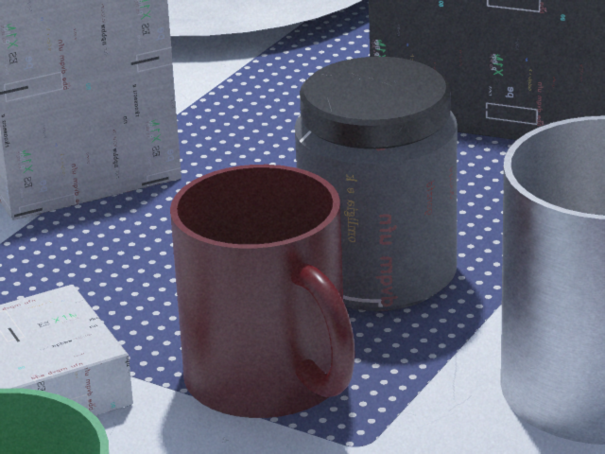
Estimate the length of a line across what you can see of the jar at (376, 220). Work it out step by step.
Real span ~ 12.1 cm
Endpoints: (376, 57), (376, 310)
Apparent span = 310 - 57 = 253 px
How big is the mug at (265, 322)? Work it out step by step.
Real span ~ 11.4 cm
Endpoints: (252, 164), (273, 416)
Apparent span = sqrt((273 - 252)**2 + (416 - 164)**2) = 253 px
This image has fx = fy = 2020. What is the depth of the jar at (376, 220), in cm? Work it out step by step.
Distance from the camera = focal length * real span / apparent span = 2020 * 12.1 / 253 = 96.6 cm
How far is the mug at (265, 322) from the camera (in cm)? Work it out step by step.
Distance from the camera = focal length * real span / apparent span = 2020 * 11.4 / 253 = 91.0 cm
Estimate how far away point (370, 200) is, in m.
0.93
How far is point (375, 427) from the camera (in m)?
0.88
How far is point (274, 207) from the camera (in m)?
0.92
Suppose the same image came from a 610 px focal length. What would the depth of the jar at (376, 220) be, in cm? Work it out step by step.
Distance from the camera = focal length * real span / apparent span = 610 * 12.1 / 253 = 29.2 cm
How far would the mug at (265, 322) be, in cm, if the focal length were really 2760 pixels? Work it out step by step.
Distance from the camera = focal length * real span / apparent span = 2760 * 11.4 / 253 = 124.4 cm
